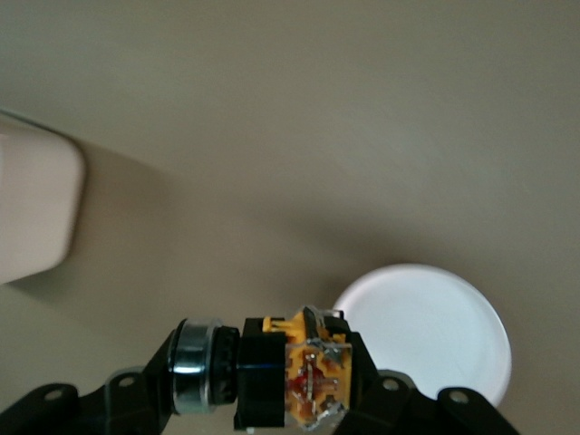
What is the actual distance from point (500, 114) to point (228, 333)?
34.7 centimetres

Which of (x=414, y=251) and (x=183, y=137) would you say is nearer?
(x=414, y=251)

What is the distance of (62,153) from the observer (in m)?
0.45

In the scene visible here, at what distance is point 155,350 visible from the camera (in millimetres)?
476

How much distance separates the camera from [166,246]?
0.46m

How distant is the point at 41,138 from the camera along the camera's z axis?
43.3cm

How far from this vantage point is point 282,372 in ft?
0.38

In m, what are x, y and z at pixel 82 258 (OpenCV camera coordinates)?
(-0.299, 0.057, 0.497)

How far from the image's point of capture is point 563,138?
33.2cm

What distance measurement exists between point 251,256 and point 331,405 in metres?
0.31

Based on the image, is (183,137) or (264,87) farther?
(183,137)

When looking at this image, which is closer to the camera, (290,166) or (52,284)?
(290,166)

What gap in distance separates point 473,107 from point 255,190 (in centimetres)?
25.0

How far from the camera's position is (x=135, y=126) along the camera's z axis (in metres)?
0.46

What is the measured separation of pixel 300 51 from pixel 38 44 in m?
0.38

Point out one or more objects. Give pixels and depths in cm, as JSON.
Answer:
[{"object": "plate", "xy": [426, 331], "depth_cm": 37.6}, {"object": "switch", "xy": [280, 376], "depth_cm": 11.7}, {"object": "box", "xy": [32, 208], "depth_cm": 41.9}]

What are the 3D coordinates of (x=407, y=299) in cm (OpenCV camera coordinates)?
(12.5, 8.7, 37.9)

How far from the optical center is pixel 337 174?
0.39 m
